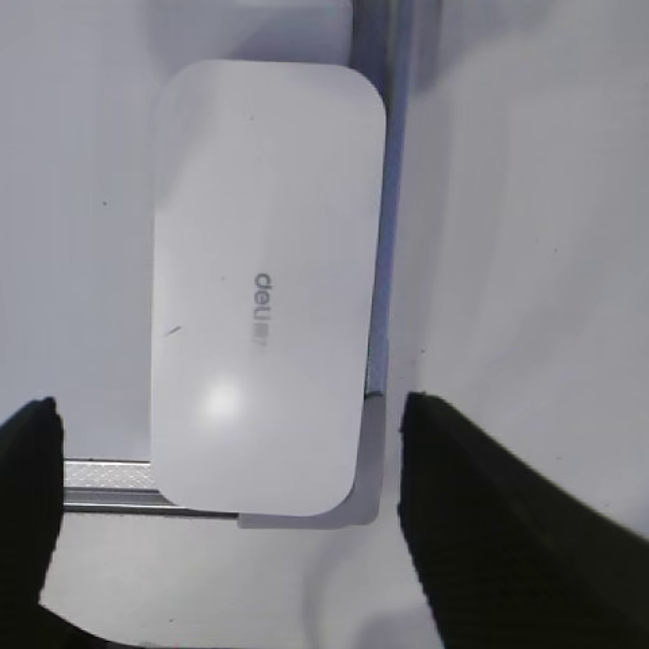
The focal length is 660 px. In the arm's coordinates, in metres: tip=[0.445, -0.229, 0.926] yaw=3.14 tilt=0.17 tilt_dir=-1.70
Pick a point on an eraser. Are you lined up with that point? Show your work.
Eraser: at (265, 283)
Spot straight below the gripper: (220, 332)
Error right in the image ≈ 0.012 m
Error up in the image ≈ 0.013 m
Image right, in the arm's axes = (cos(yaw), sin(yaw)) = (cos(3.14), sin(3.14)) = (-1.000, 0.002)
Image up, in the arm's axes = (-sin(yaw), cos(yaw)) = (-0.002, -1.000)
Move = error right · image right + error up · image up = 0.012 · (-1.000, 0.002) + 0.013 · (-0.002, -1.000) = (-0.012, -0.013) m
New position = tip + move = (0.445, -0.229) + (-0.012, -0.013) = (0.433, -0.242) m
Distance to move = √((-0.012)² + (-0.013)²) = 0.018 m
Lined up (within 0.02 m)? 0.018 < 0.02, so yes
